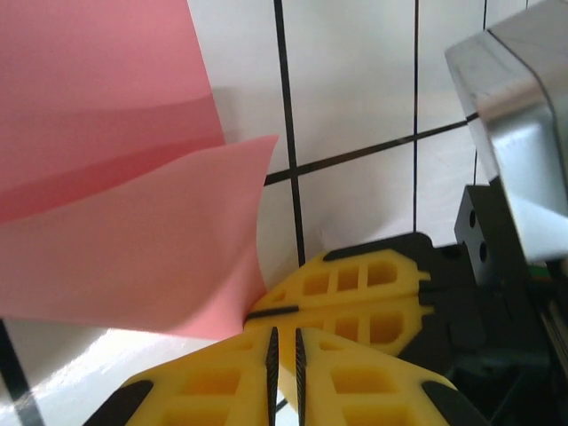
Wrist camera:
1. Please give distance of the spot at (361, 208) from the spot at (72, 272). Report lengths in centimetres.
About 12.7 centimetres, straight-line.
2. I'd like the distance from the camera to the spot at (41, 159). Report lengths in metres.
It's 0.080 metres away.
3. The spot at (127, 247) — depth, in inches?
Roughly 3.8 inches.
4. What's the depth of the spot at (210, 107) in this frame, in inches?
4.3 inches or so.
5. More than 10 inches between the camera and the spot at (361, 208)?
No.
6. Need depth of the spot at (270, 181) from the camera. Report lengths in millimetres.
130 millimetres from the camera.
